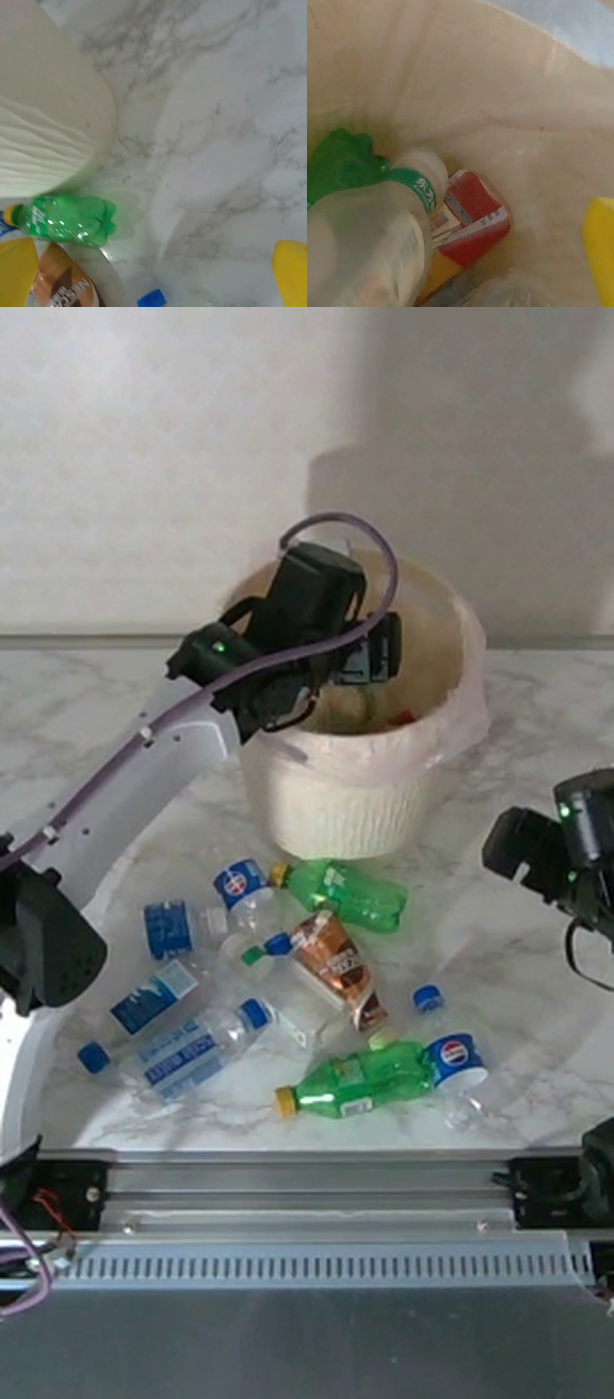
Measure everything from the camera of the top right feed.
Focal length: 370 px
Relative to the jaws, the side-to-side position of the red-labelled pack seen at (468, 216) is 3 cm to the right.
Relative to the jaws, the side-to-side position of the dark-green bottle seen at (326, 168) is 6 cm to the left.
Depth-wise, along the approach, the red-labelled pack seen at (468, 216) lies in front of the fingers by 11 cm.
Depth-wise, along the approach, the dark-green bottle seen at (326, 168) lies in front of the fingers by 12 cm.
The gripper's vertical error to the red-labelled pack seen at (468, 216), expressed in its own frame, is 12 cm down.
